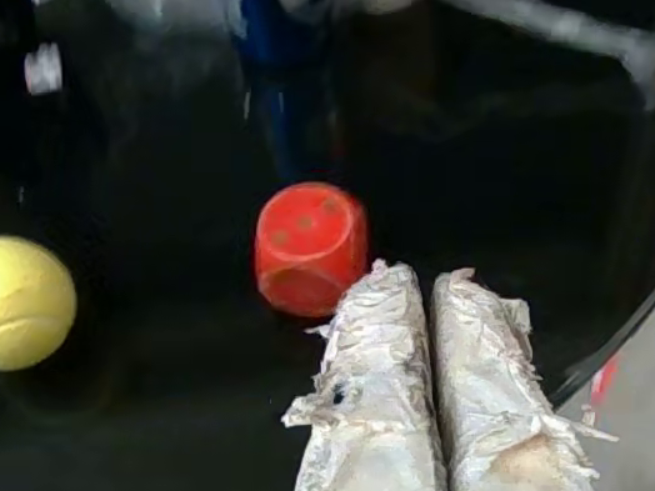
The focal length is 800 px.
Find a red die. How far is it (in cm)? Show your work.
Pixel: (308, 247)
Edge pixels: (305, 318), (317, 183)
Size in pixels = √((317 - 305)² + (318 - 183)²) = 136 px
Real size ≈ 6.8 cm
Depth = focal length × real size / size in pixels = 800 × 6.8 / 136 = 40.0 cm
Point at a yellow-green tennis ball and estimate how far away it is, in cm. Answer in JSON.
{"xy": [6, 302], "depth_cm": 37.7}
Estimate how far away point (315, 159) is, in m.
0.470
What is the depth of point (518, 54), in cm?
49.4
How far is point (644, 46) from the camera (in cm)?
48.2
